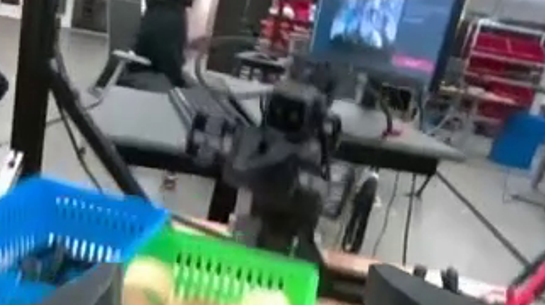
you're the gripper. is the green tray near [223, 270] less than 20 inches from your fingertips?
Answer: yes
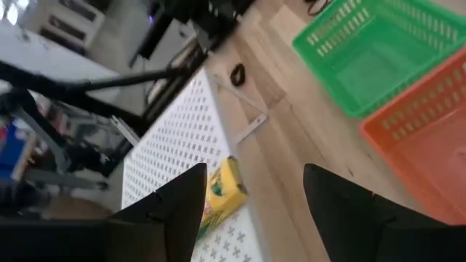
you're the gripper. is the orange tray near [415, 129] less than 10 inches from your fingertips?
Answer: yes
